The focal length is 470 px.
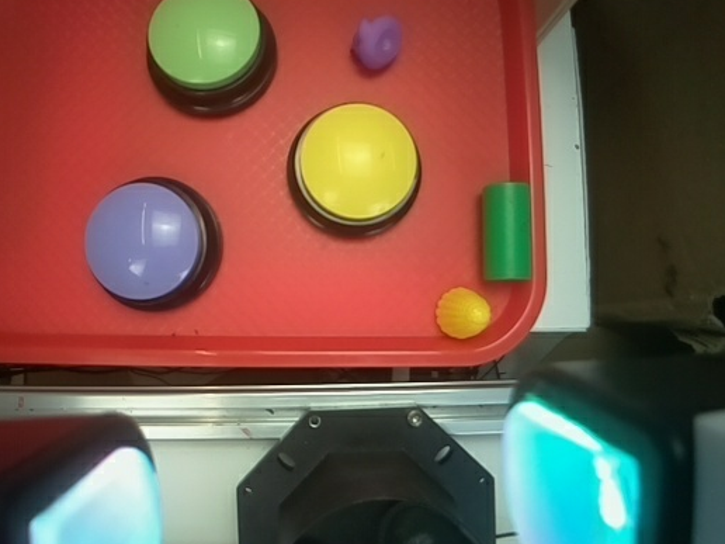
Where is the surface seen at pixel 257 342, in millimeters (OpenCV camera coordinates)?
(-67, 45, 296)

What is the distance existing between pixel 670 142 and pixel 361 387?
263mm

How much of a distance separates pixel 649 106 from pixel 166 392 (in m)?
0.377

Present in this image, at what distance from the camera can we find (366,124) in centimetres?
28.2

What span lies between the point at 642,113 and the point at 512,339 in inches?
7.37

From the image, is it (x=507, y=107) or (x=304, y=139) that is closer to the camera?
(x=304, y=139)

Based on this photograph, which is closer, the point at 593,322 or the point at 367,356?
the point at 367,356

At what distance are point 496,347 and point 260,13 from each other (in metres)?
0.265

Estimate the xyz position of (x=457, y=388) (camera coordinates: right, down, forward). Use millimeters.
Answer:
(61, 75, 300)

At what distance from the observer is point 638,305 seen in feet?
1.146

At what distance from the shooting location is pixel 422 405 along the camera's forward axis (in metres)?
0.294

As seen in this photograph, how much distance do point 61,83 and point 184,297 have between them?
175 mm

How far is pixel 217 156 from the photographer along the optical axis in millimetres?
304

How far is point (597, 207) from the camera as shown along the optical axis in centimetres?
33.8

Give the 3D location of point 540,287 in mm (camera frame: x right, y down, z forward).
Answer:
(114, 10, 304)

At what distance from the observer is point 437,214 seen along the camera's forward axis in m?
0.317

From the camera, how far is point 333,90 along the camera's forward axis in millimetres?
316

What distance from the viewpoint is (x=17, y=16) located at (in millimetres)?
297

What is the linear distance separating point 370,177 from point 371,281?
6.9 cm

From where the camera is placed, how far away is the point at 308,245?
0.307 m

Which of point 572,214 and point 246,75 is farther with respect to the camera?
point 572,214
